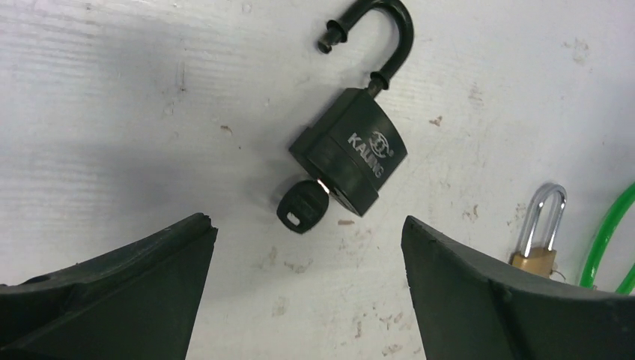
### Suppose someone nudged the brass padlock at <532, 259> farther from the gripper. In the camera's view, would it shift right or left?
Right

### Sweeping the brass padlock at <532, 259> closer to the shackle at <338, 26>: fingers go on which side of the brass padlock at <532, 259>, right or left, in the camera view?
Right

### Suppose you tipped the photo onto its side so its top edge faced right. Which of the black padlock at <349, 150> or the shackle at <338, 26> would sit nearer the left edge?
The black padlock

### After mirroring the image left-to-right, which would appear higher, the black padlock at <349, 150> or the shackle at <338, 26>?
The shackle

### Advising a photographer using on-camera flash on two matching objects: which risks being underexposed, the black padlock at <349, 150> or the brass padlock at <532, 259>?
The brass padlock

